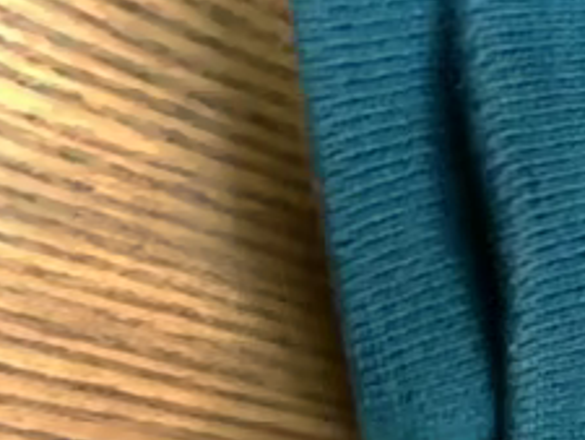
Distance of the point at (x=315, y=420) from the lens?
Depth: 9.0 cm.
Tell me the distance between the camera and the point at (x=531, y=350).
It's roughly 8.7 cm from the lens.
Estimate depth: the point at (x=250, y=407).
Estimated at 8.8 cm.
Between the point at (x=250, y=407) and the point at (x=214, y=214), how far is it?
I'd say 2.2 cm.
How far do you reckon the point at (x=315, y=420) is from the point at (x=302, y=40)?
Roughly 4.0 cm.
What's the camera depth reading for the point at (x=300, y=178)?
Depth: 7.9 cm.
